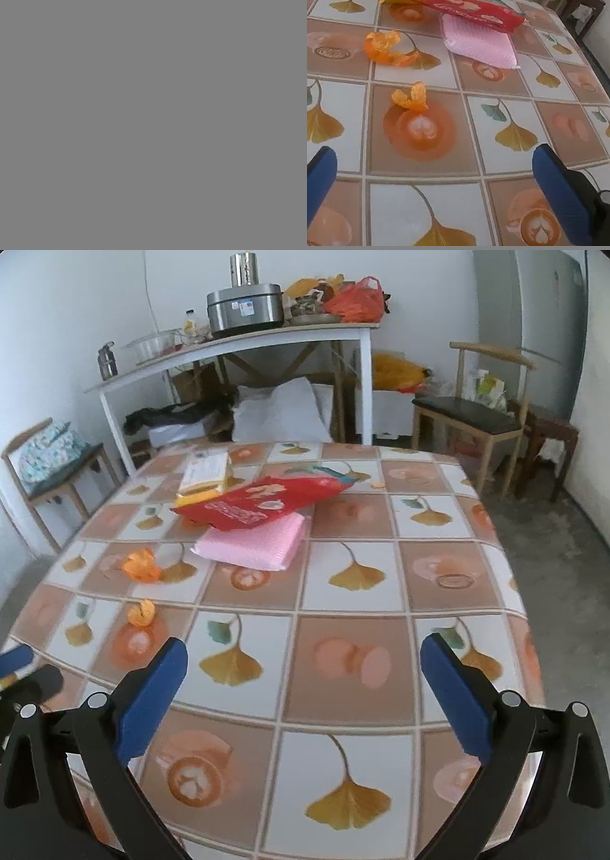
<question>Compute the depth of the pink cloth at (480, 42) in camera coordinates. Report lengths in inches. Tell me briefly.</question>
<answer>It's about 11.2 inches away.</answer>
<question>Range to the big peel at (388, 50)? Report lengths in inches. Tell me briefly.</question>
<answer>That's 9.5 inches.</answer>
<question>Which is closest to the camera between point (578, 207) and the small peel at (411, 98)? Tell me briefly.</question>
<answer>point (578, 207)</answer>
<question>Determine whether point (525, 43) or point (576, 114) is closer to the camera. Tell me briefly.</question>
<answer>Point (576, 114), I think.</answer>
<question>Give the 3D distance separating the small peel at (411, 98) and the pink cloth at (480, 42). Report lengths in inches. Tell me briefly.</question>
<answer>4.6 inches</answer>
